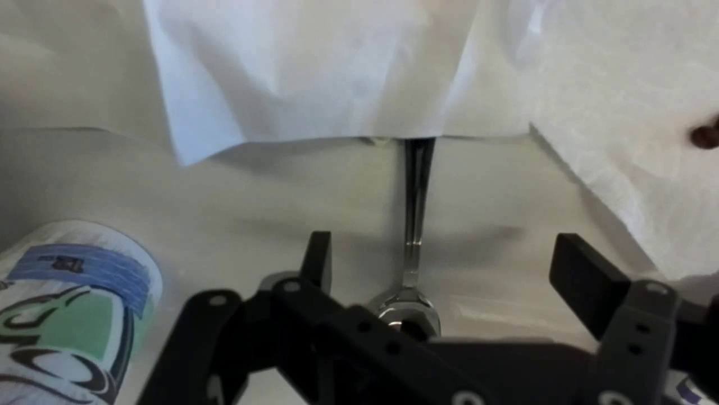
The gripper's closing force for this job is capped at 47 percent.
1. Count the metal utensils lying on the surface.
There is one metal utensil.
2. I'm trying to tell which is farther from the camera, the spot at pixel [83, 375] or the spot at pixel [689, 203].
The spot at pixel [689, 203].
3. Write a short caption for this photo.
Metal utensil partly covered by white paper
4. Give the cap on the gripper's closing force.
47 percent
5. Could you estimate how far the napkin near [337, 73] is from the camera? Round it.
Approximately 13 cm.
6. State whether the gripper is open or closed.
Open
7. Is it the case that the spot at pixel [480, 121] lies farther from the camera than the spot at pixel [483, 244]? Reply YES or NO.
NO.
8. Depth reading at the spoon near [414, 235]? Round it.
Approximately 17 cm.
